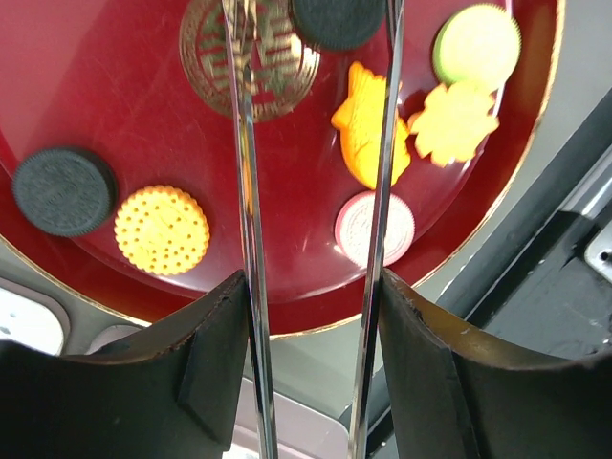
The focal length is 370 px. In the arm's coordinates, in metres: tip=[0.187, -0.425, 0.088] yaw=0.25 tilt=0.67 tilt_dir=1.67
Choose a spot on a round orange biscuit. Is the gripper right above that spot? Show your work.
Round orange biscuit: pixel (163, 233)
Spot straight below the gripper: (300, 239)
Offset right in the image ≈ -0.073 m
Offset up in the image ≈ 0.008 m
Image right, in the arm's axes = (cos(yaw), sin(yaw)) = (cos(0.25), sin(0.25)) = (0.969, 0.247)
Image up, in the arm's axes = (-sin(yaw), cos(yaw)) = (-0.247, 0.969)
Move = offset right × image right + offset up × image up = -0.073 × (0.969, 0.247) + 0.008 × (-0.247, 0.969) = (-0.073, -0.010) m
Goal = tip + move = (0.187, -0.425) + (-0.073, -0.010) = (0.114, -0.435) m
Distance to move = √((-0.073)² + (-0.010)²) = 0.074 m
Lined up (within 0.02 m)? 0.074 ≥ 0.02, so no
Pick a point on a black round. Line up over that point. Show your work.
Black round: pixel (64, 186)
Spot straight below the gripper: (300, 239)
Offset right in the image ≈ -0.117 m
Offset up in the image ≈ 0.034 m
Image right, in the arm's axes = (cos(yaw), sin(yaw)) = (cos(0.25), sin(0.25)) = (0.969, 0.247)
Image up, in the arm's axes = (-sin(yaw), cos(yaw)) = (-0.247, 0.969)
Move = offset right × image right + offset up × image up = -0.117 × (0.969, 0.247) + 0.034 × (-0.247, 0.969) = (-0.122, 0.004) m
Goal = tip + move = (0.187, -0.425) + (-0.122, 0.004) = (0.065, -0.421) m
Distance to move = √((-0.122)² + 0.004²) = 0.122 m
Already lined up (within 0.02 m)? 0.122 ≥ 0.02, so no
